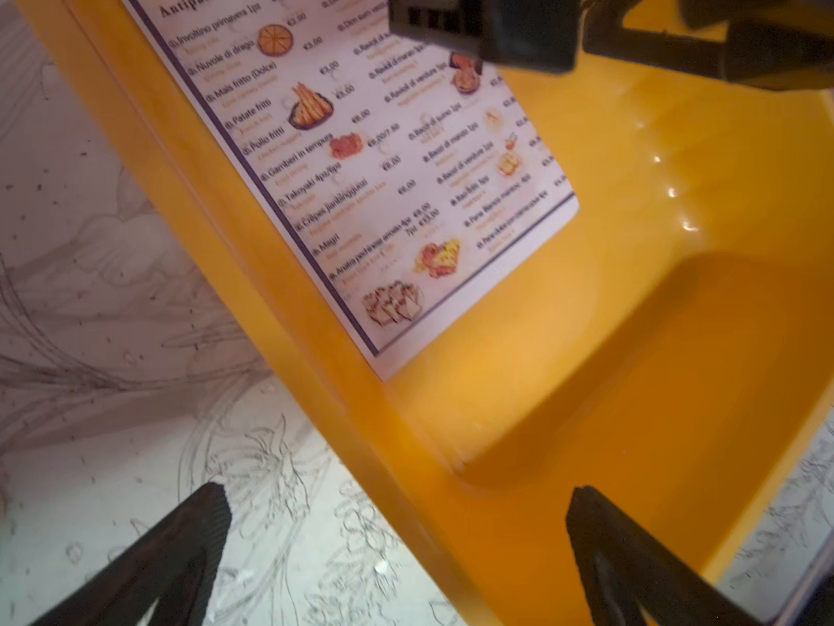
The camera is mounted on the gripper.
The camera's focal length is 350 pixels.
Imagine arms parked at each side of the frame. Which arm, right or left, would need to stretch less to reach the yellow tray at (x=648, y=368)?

right

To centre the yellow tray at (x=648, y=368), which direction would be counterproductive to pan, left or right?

left

